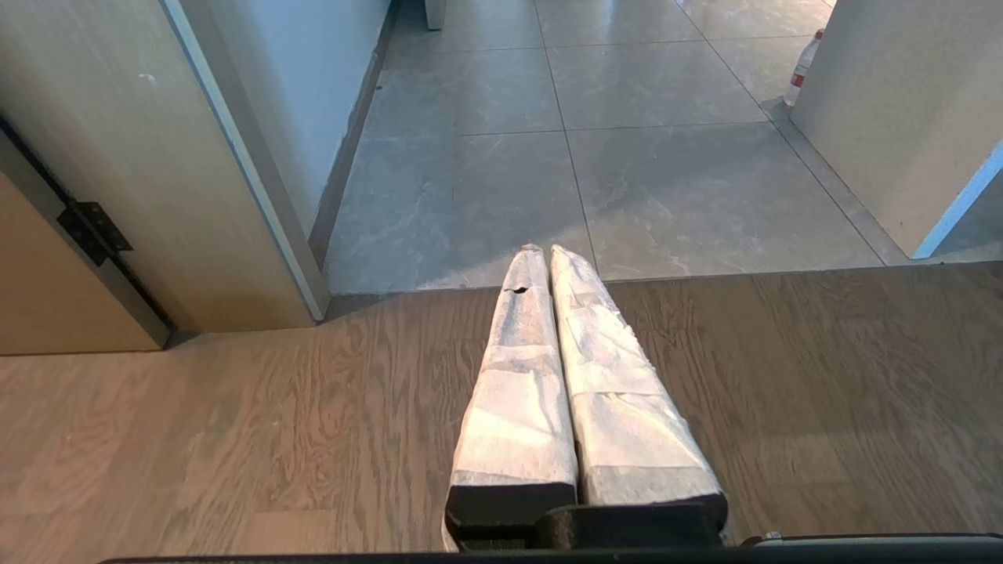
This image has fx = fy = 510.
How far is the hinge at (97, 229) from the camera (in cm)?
77.8
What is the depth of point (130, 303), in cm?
86.5
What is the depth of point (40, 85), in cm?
63.6
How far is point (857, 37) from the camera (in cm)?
116.9
